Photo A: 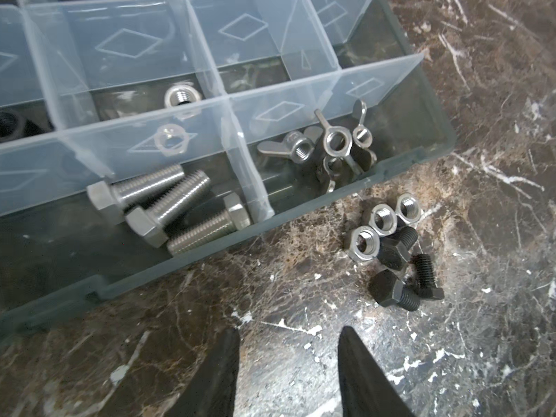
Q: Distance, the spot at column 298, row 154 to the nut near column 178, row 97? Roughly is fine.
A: 9 centimetres
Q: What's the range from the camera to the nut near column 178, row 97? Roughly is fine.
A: 17 centimetres
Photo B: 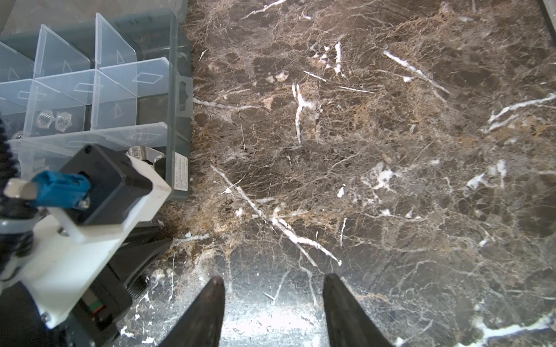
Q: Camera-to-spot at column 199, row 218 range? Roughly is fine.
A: 23 centimetres
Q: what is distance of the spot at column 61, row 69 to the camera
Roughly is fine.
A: 23 centimetres
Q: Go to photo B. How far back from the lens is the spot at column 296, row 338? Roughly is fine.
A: 20 centimetres
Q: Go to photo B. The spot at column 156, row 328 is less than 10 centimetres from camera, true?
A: no
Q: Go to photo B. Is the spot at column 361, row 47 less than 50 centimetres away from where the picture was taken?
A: yes
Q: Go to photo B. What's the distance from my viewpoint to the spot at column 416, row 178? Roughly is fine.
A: 21 centimetres
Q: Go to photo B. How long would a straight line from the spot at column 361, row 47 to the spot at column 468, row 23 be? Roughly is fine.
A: 12 centimetres
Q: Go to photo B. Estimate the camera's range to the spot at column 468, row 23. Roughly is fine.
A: 24 centimetres
